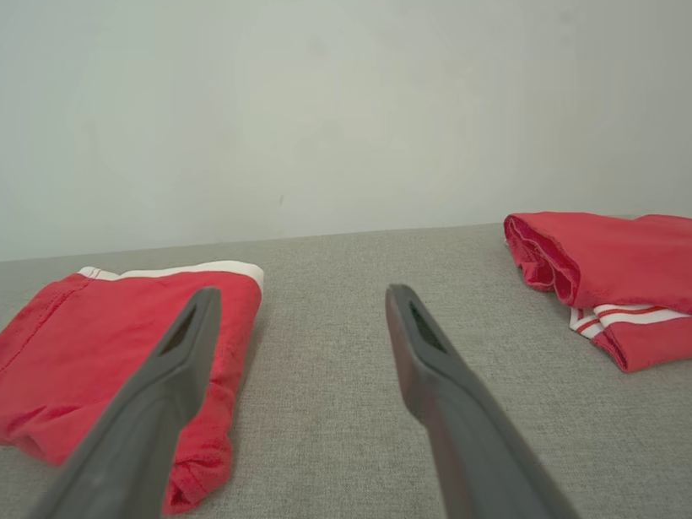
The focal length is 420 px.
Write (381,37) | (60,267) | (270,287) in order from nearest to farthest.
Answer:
(270,287) → (60,267) → (381,37)

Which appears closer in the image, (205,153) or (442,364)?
(442,364)

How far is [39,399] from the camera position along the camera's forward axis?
7.85 inches

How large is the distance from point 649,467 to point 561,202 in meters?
0.46

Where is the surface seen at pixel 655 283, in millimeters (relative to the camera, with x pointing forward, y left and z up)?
(286, -203, -16)

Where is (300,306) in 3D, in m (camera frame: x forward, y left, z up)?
(0.326, 0.036, -0.037)

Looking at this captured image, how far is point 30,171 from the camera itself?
1.949ft

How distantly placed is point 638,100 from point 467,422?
0.62 metres

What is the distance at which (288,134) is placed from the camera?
56.2 cm

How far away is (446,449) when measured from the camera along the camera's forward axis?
2.81 inches

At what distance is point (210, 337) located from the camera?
94 mm

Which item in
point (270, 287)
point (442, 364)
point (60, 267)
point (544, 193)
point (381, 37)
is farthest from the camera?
point (544, 193)

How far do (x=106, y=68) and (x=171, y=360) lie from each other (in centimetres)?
59.6

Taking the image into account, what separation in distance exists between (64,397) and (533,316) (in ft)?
0.96

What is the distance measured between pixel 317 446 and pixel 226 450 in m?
0.05

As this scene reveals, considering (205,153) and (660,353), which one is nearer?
(660,353)

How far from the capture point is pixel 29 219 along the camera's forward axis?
2.075ft

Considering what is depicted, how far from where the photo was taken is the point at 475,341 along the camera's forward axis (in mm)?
282

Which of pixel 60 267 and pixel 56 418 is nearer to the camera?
pixel 56 418

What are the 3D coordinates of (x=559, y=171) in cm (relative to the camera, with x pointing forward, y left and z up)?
(57.7, -28.6, 11.8)

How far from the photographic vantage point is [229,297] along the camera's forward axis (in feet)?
0.87

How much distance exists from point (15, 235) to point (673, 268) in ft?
2.79

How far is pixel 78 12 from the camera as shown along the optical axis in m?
0.49
